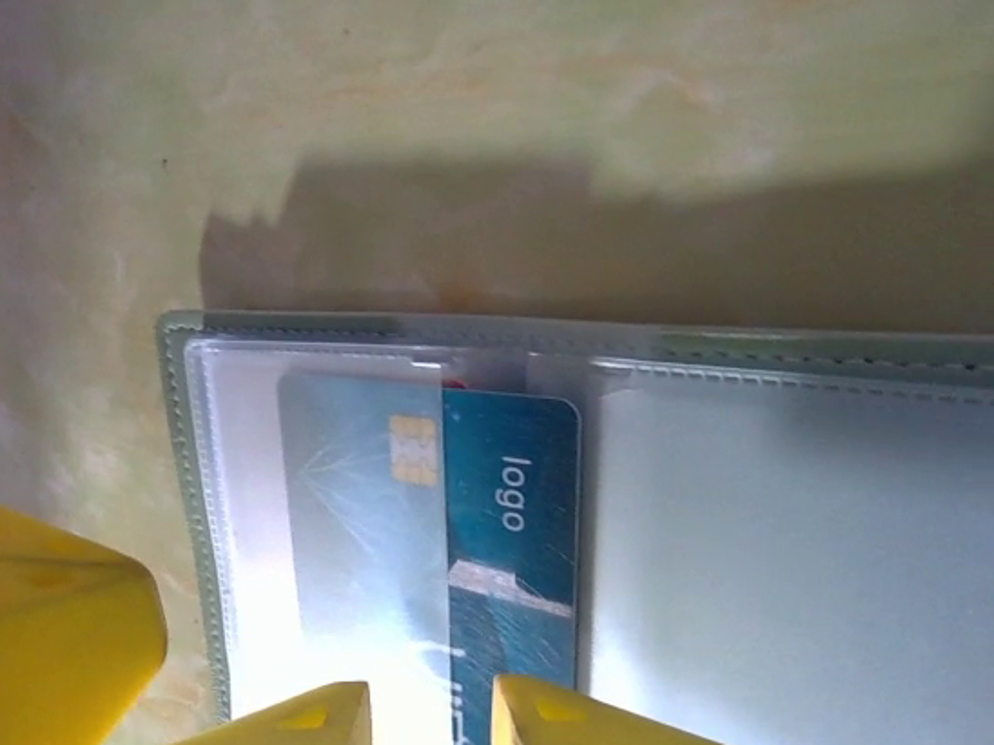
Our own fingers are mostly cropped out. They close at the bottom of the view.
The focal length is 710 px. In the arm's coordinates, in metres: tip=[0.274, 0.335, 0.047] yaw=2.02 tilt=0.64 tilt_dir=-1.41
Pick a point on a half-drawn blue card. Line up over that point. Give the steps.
Half-drawn blue card: at (514, 526)
Spot straight below the gripper: (510, 641)
Error right in the image ≈ 0.001 m
Error up in the image ≈ 0.018 m
Image right, in the arm's axes = (cos(yaw), sin(yaw)) = (cos(2.02), sin(2.02)) = (-0.434, 0.901)
Image up, in the arm's axes = (-sin(yaw), cos(yaw)) = (-0.901, -0.434)
Move = error right · image right + error up · image up = 0.001 · (-0.434, 0.901) + 0.018 · (-0.901, -0.434) = (-0.017, -0.007) m
Goal = tip + move = (0.274, 0.335) + (-0.017, -0.007) = (0.257, 0.328) m
Distance to move = √((-0.017)² + (-0.007)²) = 0.018 m
Lined up before the move (within 0.02 m)? 0.018 < 0.02, so yes
